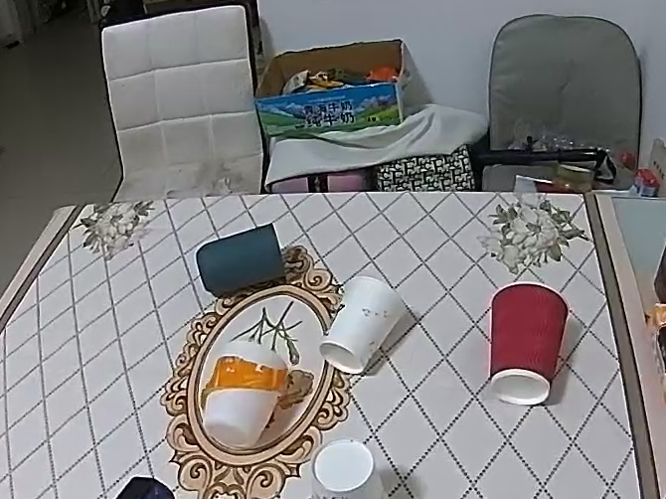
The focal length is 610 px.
If a plate must go to the right of both the ribbed red paper cup at (x=529, y=311) and the white paper cup at (x=369, y=311) in the image, which one must it go beside, the ribbed red paper cup at (x=529, y=311) or the white paper cup at (x=369, y=311)?
(A) the ribbed red paper cup (B) the white paper cup
(A)
If a marble started at the ribbed red paper cup at (x=529, y=311) and rolled straight toward the left edge of the photo, would it cross the photo's centre line?
(A) yes (B) no
(A)
